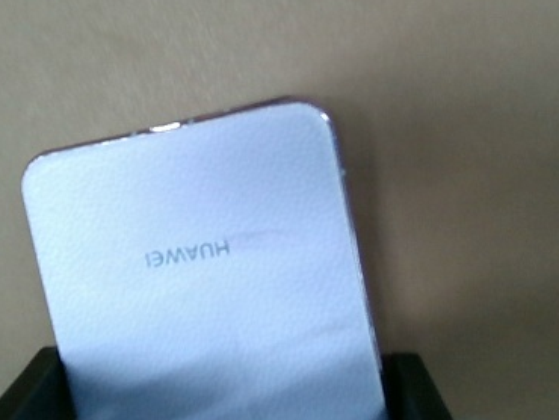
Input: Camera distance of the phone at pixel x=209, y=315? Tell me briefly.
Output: I'd say 14.3 cm.
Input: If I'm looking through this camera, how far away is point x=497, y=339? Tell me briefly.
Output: Around 14.8 cm.
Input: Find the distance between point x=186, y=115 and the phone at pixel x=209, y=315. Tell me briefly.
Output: Estimated: 5.0 cm.
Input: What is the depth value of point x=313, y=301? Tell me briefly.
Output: The depth is 13.9 cm.
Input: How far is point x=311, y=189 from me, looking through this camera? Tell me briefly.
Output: 13.2 cm.
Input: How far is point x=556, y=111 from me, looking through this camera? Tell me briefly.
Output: It's about 13.7 cm away.
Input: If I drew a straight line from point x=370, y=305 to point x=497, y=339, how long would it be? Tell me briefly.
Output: Approximately 3.2 cm.
